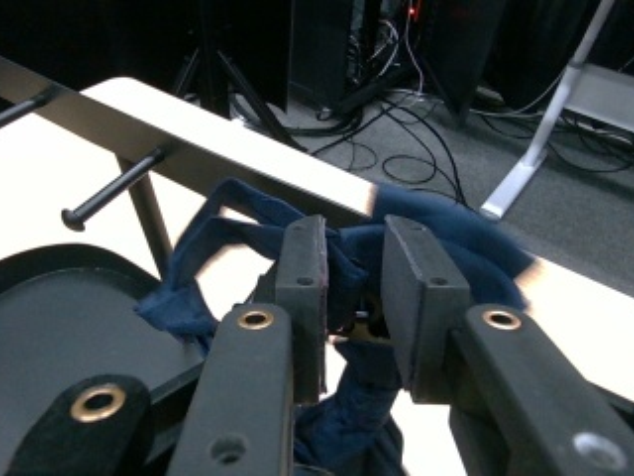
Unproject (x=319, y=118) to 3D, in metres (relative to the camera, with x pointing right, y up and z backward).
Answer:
(0.012, 0.470, -1.689)

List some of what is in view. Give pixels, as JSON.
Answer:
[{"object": "dark blue cloth band", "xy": [349, 268]}]

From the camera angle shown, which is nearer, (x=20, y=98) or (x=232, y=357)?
(x=232, y=357)

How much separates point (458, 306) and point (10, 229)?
0.433 metres

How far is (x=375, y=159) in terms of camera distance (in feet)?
5.045

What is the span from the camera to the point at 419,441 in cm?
26.7

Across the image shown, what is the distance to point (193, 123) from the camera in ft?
1.682

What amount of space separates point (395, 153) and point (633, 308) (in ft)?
4.192

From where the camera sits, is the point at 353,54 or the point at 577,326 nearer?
the point at 577,326

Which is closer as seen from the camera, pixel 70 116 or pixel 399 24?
pixel 70 116

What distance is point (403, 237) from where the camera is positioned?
0.090 m

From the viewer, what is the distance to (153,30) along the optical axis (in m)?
1.221

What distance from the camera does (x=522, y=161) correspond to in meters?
1.511

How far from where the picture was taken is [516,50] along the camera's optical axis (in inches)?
67.09

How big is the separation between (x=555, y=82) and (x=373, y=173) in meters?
0.790

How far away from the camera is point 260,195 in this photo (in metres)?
0.136

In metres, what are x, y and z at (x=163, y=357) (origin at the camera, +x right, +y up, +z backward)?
(-0.106, -0.083, -0.298)

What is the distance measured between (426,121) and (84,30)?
4.011 ft
